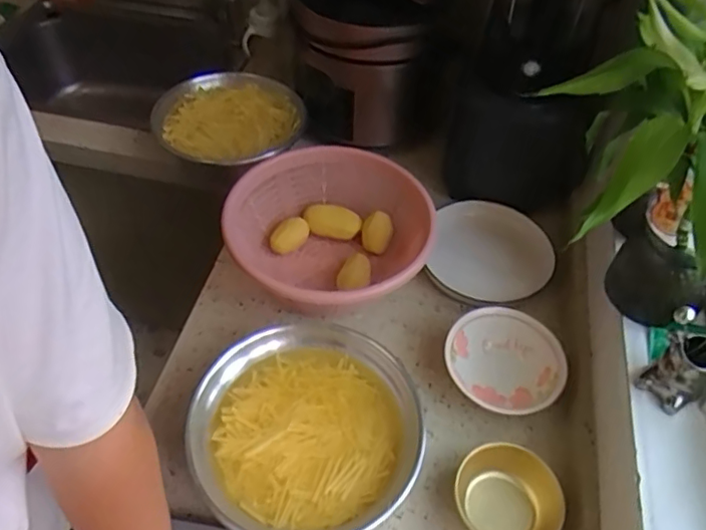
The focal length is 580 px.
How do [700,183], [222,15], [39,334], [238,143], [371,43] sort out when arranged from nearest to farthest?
[39,334]
[700,183]
[371,43]
[238,143]
[222,15]

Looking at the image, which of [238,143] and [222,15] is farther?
[222,15]

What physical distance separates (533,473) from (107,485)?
1.493 feet

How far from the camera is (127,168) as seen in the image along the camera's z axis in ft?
3.377

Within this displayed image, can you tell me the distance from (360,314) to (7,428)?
52.4 cm

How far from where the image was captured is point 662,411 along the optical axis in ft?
1.932

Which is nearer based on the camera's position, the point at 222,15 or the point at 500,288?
the point at 500,288

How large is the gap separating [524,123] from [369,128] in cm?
29.3

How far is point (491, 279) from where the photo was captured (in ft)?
2.889

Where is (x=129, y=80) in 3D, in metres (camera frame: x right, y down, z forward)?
(-0.497, -0.410, 1.288)

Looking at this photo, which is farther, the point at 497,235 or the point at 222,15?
the point at 222,15

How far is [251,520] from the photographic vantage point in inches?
23.18

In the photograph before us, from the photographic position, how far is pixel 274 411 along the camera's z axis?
2.215ft

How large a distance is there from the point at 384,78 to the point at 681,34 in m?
0.533

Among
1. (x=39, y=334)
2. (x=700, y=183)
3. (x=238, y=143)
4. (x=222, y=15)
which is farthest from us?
(x=222, y=15)

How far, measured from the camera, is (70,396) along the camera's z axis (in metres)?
0.361

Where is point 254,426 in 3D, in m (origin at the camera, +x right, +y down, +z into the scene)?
(-0.112, 0.182, 0.656)

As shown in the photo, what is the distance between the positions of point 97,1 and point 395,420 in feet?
3.690

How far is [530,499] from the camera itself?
25.47 inches

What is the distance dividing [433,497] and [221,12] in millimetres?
1029

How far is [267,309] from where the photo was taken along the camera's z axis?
830 millimetres

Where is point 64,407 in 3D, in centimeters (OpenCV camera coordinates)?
(-18.1, 8.9, 36.2)

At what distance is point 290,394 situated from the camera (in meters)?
0.687
